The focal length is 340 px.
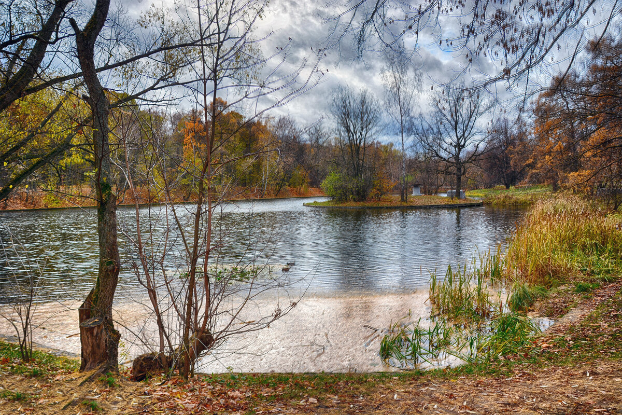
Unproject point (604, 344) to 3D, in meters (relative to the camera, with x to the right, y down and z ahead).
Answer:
(3.51, 1.63, 4.06)

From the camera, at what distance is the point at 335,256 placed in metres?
11.5

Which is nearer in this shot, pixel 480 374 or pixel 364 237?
pixel 480 374

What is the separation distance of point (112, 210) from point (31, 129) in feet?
11.3

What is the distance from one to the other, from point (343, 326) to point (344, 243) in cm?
812

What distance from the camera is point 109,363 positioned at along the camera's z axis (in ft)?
12.1

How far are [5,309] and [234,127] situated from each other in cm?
641

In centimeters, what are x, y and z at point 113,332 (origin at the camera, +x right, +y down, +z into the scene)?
(-223, 141, 383)

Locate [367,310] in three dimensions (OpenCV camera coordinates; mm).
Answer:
(1059, 1947, 6395)

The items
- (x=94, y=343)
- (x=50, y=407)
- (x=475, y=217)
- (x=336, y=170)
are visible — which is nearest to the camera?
(x=50, y=407)

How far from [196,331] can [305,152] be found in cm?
4285

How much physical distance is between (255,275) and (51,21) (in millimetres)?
4336

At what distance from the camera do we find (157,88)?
530cm

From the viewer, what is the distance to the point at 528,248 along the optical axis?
7762mm

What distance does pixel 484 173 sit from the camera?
181 ft

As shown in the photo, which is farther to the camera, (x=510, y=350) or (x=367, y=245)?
(x=367, y=245)

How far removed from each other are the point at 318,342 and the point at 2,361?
3834 millimetres

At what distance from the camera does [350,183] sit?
33344mm

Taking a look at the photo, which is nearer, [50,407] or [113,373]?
[50,407]

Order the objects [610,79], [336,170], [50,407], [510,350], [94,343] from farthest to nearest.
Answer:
[336,170] > [610,79] > [510,350] > [94,343] > [50,407]

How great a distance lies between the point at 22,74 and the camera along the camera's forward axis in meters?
4.45

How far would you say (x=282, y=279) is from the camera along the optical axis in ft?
28.4

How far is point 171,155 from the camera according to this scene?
3.72 m
